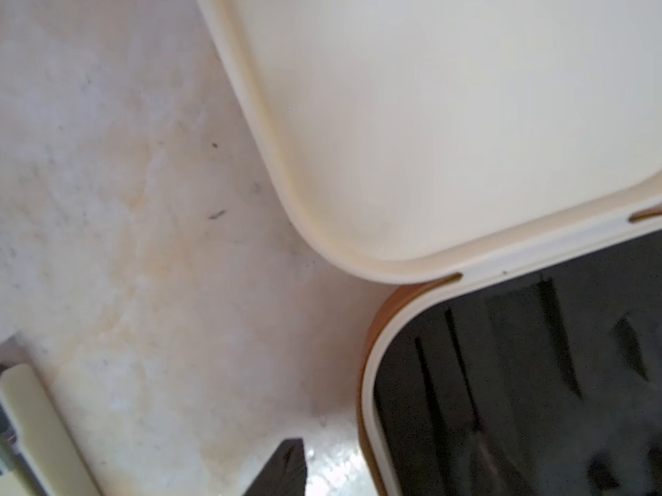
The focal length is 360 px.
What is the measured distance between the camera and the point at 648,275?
0.266 feet

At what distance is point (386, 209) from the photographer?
10.0cm

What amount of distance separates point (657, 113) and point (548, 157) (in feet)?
0.099

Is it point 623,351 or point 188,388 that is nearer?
point 623,351

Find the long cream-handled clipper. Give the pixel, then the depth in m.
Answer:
[34,477], 0.111 m

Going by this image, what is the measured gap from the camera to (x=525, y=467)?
8.7 cm

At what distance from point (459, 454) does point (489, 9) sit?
0.109m

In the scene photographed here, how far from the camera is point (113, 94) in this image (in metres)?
0.111

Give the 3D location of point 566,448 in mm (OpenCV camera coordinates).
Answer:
(64, 51, 87)

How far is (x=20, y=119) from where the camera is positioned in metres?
0.114

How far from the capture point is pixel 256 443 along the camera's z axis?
113 mm

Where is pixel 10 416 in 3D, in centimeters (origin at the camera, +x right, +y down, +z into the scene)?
(-8.7, 4.4, 11.1)

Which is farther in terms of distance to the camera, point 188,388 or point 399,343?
point 188,388

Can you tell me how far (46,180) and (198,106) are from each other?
0.048 meters

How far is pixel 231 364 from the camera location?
11.2 centimetres

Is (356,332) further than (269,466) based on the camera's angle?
Yes

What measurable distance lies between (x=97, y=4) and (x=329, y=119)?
0.069 metres

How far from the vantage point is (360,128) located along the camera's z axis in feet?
0.327
